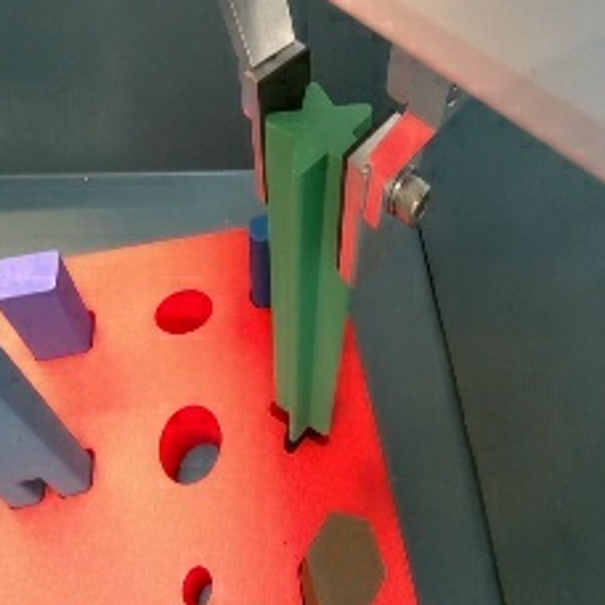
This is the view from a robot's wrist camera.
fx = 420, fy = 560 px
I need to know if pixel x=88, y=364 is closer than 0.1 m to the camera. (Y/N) N
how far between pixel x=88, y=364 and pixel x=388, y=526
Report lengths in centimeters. 19 cm
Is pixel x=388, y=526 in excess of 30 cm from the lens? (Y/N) N
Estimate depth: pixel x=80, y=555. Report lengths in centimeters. 21 cm
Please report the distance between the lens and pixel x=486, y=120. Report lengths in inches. 14 in
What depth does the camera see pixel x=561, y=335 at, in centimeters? 27 cm
